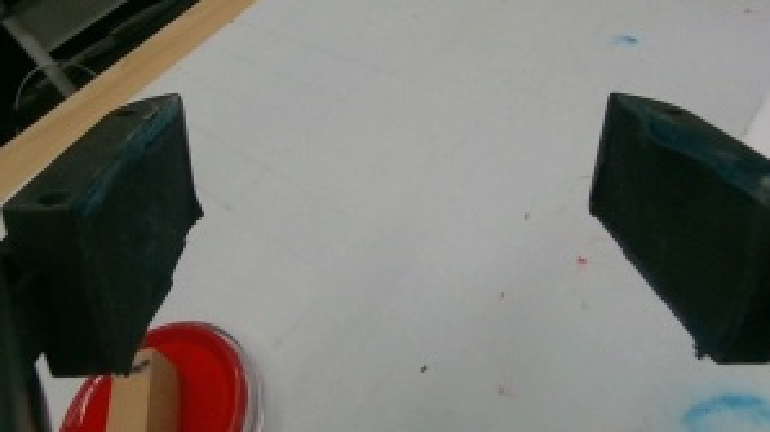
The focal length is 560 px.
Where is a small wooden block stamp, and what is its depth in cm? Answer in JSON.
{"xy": [143, 420], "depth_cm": 18.4}
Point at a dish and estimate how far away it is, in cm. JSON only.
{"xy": [205, 366], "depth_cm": 21.8}
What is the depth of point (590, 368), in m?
0.192
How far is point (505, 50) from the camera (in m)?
0.315
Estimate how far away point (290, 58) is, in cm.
37.0
